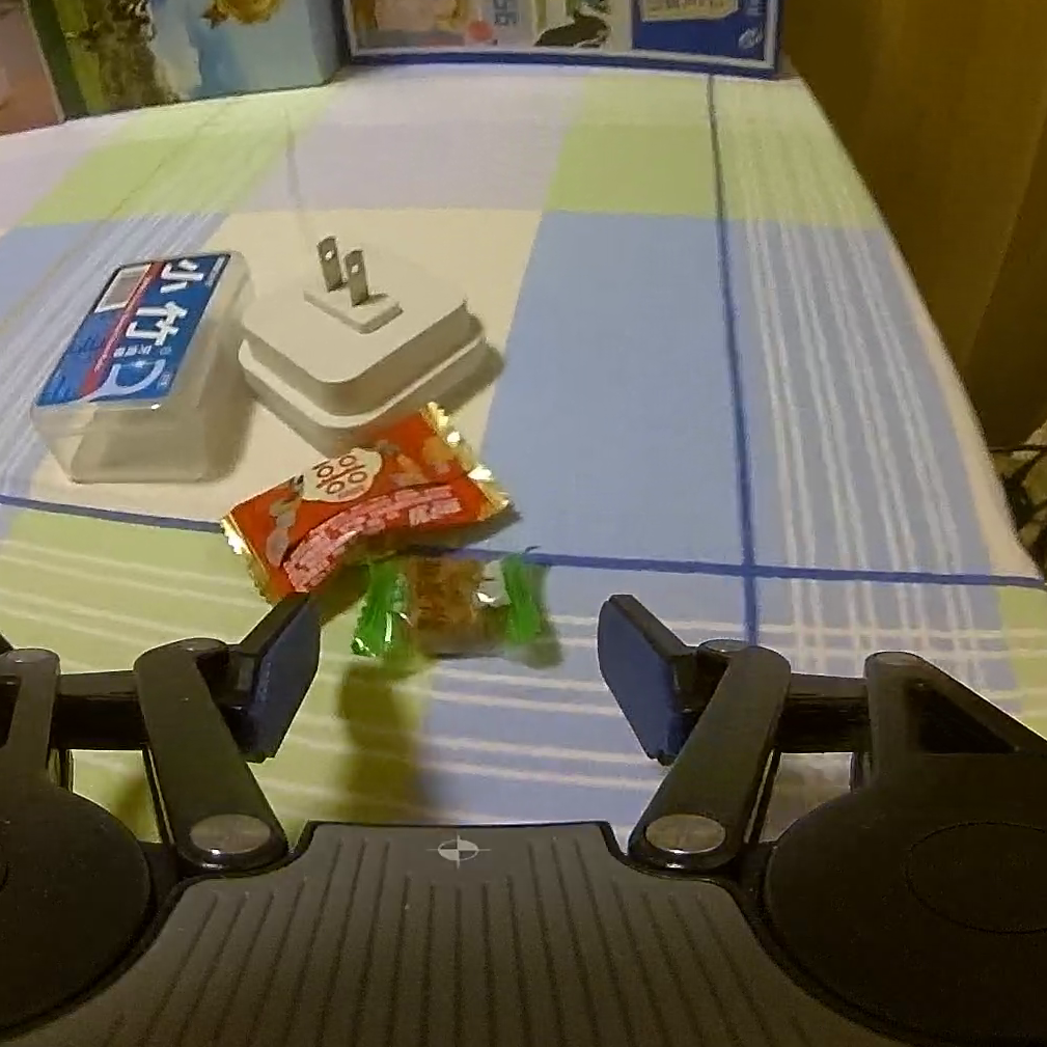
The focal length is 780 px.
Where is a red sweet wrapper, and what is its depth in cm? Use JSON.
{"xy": [415, 476], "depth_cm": 20.5}
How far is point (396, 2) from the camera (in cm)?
44.4
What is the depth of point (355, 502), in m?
0.197
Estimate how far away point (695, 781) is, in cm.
6.5
